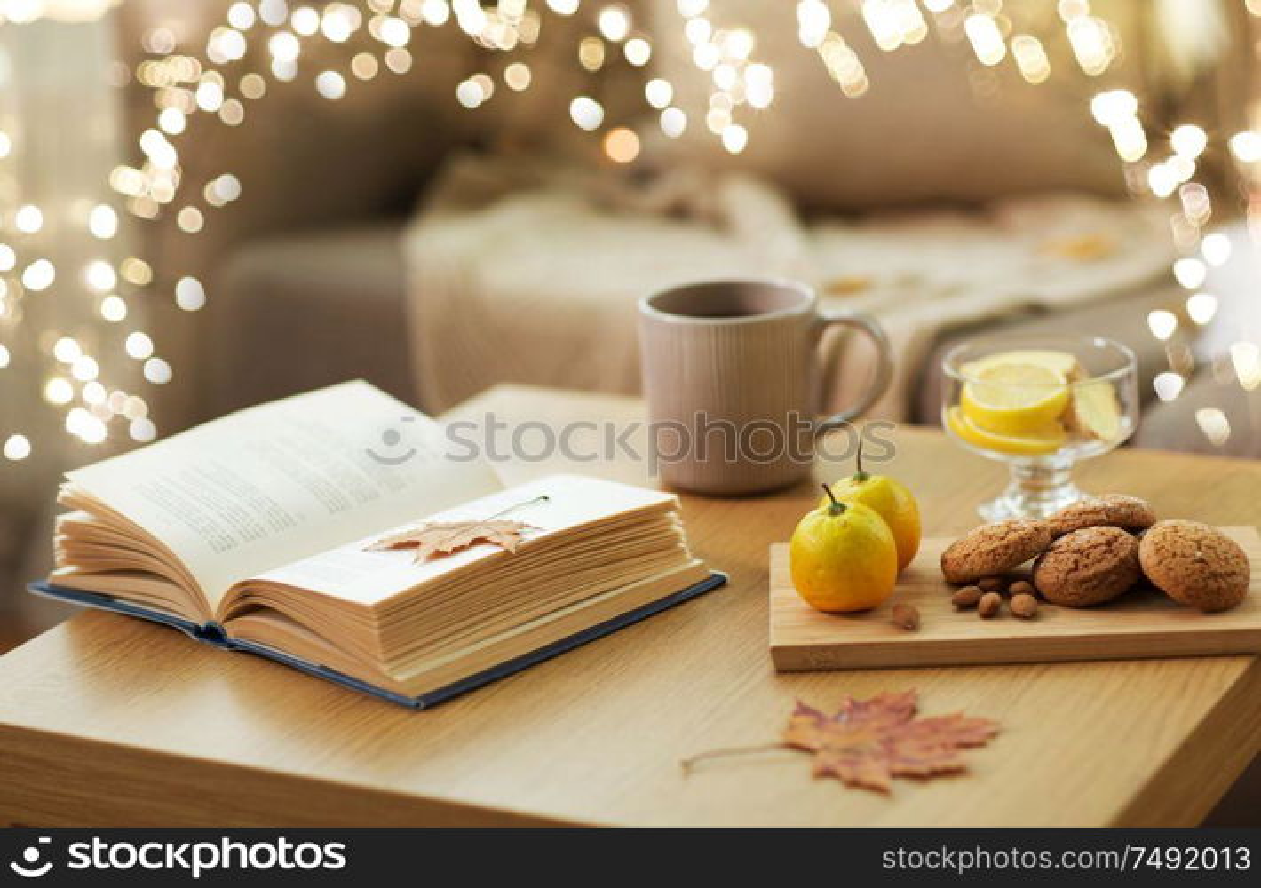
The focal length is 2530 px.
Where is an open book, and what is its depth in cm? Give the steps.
Position in the image: (320, 558)
Opposite edges: (59, 521), (720, 579)
Size in the image = sqrt((720 - 59)^2 + (579 - 521)^2) = 664 px
Real size ≈ 30.3 cm
Distance = focal length * real size / size in the image = 2530 * 30.3 / 664 = 115.5 cm
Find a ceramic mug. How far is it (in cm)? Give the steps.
Position in the image: (741, 382)
Opposite edges: (656, 466), (817, 308)
Size in the image = sqrt((817 - 656)^2 + (466 - 308)^2) = 226 px
Real size ≈ 11.5 cm
Distance = focal length * real size / size in the image = 2530 * 11.5 / 226 = 128.7 cm
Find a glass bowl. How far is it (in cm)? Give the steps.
Position in the image: (1039, 411)
Opposite edges: (951, 436), (1137, 379)
Size in the image = sqrt((1137 - 951)^2 + (436 - 379)^2) = 195 px
Real size ≈ 9.6 cm
Distance = focal length * real size / size in the image = 2530 * 9.6 / 195 = 124.6 cm
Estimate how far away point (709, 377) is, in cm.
127.8
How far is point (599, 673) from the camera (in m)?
1.096
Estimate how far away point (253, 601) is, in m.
1.125
